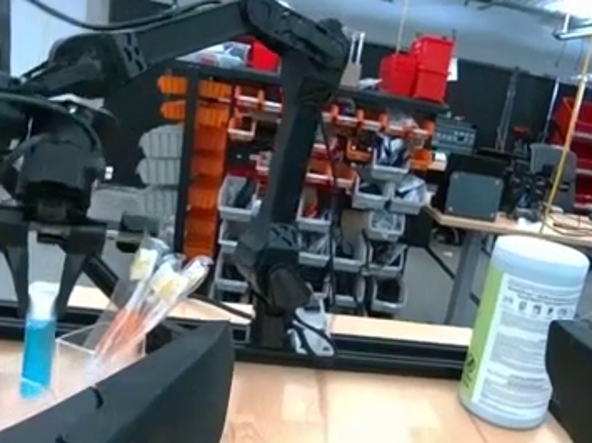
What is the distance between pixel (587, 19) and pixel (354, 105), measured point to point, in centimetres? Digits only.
407.8
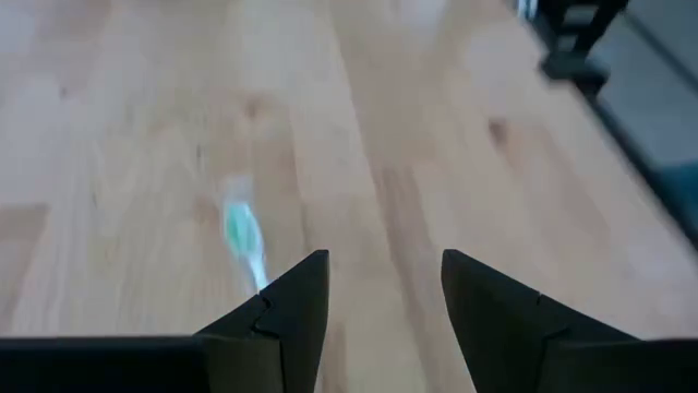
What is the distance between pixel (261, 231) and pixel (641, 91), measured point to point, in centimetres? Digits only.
208.3
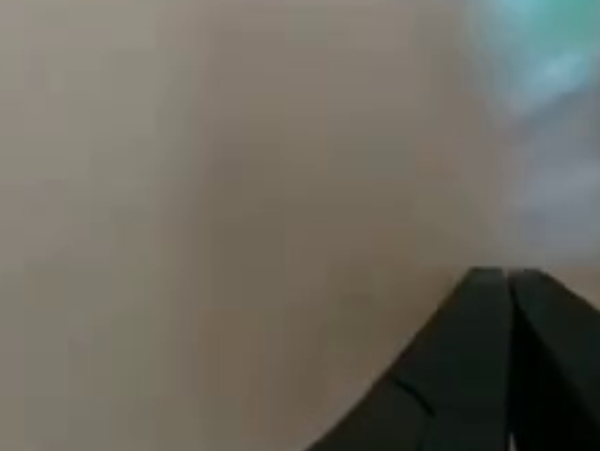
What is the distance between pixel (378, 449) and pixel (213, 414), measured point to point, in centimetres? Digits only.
3.6
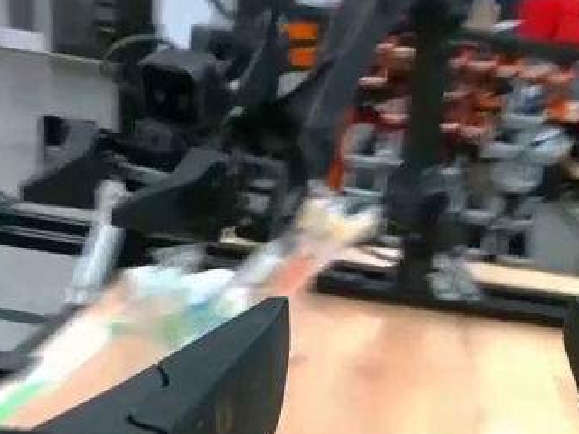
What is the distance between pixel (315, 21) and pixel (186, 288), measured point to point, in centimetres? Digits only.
225.4
